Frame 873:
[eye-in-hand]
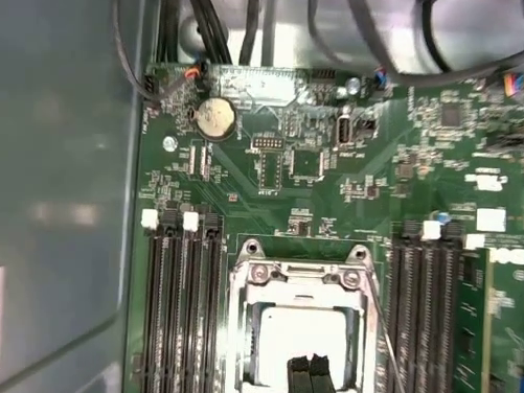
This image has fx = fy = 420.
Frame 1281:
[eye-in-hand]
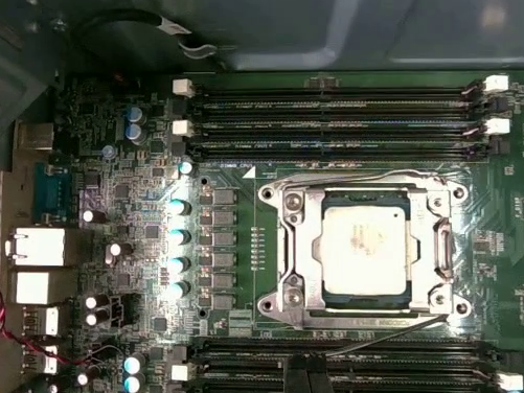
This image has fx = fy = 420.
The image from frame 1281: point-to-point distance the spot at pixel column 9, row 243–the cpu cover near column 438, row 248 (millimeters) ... 198
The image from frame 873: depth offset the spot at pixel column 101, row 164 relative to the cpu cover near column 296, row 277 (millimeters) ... -29
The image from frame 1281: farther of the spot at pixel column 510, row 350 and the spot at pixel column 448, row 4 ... spot at pixel column 510, row 350
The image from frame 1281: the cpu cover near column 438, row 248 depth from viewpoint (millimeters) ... 197
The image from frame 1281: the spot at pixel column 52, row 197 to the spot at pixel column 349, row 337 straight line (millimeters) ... 163
